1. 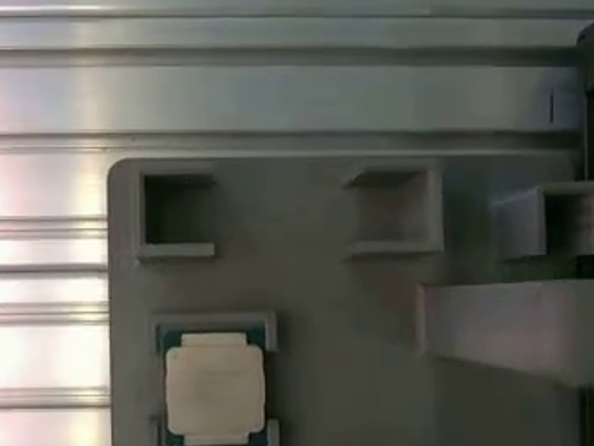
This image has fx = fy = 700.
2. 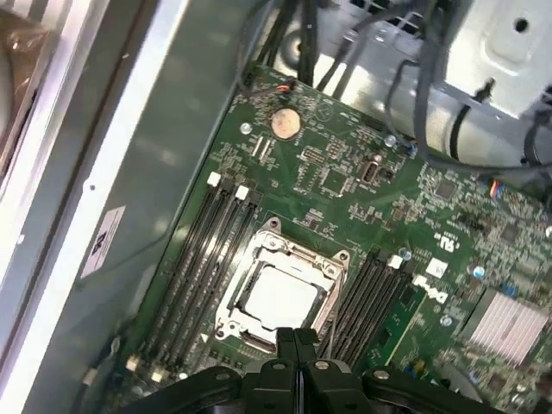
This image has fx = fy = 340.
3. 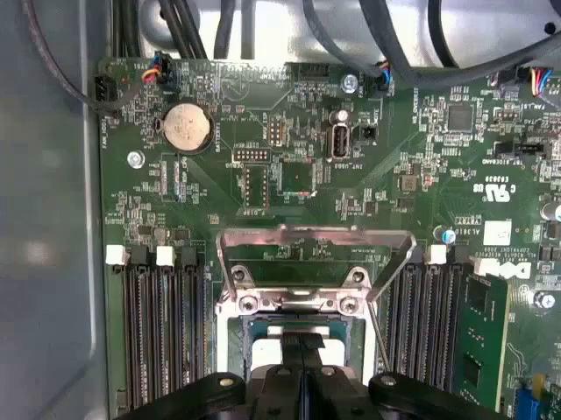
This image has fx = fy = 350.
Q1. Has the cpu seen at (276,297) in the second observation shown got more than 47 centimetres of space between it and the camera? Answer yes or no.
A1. No.

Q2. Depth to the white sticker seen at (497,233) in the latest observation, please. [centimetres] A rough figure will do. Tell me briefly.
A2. Roughly 17 centimetres from the viewpoint.

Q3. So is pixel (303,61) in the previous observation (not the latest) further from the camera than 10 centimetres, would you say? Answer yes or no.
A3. Yes.

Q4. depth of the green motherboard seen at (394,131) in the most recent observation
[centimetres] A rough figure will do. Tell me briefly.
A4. Maybe 16 centimetres.

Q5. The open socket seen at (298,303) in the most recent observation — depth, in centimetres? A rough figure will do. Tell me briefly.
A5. About 15 centimetres.

